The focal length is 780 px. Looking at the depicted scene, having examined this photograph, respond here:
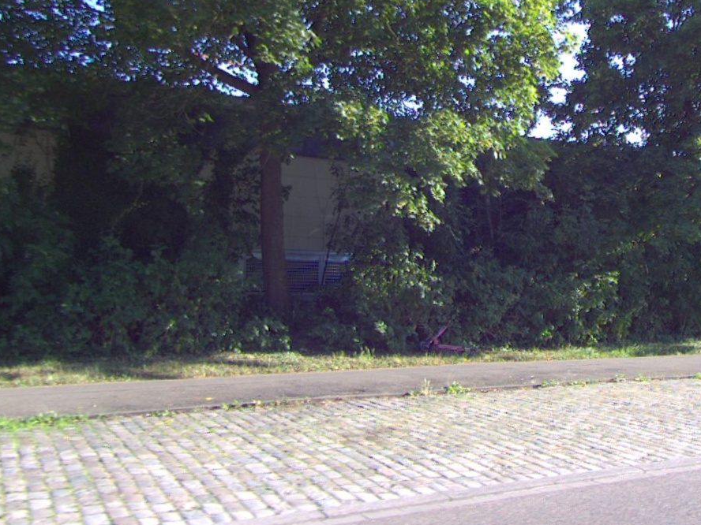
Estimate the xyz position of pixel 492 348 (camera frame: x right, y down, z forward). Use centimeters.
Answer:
(283, 165, 1522)

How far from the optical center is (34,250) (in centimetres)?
1416

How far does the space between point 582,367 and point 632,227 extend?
245 inches

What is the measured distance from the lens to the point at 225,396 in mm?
9704

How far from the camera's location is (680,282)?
1902 centimetres

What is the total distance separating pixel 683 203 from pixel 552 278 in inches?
131

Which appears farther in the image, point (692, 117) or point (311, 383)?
point (692, 117)

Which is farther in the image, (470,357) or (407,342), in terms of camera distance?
(407,342)

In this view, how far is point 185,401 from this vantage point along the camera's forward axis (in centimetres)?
938

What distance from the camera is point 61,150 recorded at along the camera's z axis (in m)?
17.9

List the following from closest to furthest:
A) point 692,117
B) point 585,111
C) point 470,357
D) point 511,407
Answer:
1. point 511,407
2. point 470,357
3. point 585,111
4. point 692,117

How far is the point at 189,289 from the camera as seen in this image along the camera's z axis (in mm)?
13953

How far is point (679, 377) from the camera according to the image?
1218 cm

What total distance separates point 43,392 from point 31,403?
2.76 feet

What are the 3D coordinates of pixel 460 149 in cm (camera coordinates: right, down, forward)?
(189, -185, 1315)

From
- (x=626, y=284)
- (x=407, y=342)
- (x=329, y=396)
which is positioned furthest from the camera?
(x=626, y=284)

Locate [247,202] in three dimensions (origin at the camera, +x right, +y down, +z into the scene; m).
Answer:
(-2.54, -1.44, 19.69)

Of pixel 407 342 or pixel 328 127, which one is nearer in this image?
pixel 328 127

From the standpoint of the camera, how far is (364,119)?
39.3 feet

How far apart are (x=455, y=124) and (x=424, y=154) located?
69 centimetres

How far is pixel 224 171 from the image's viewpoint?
17.6 m

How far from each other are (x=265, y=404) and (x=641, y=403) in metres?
4.69

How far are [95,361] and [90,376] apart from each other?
0.81 metres
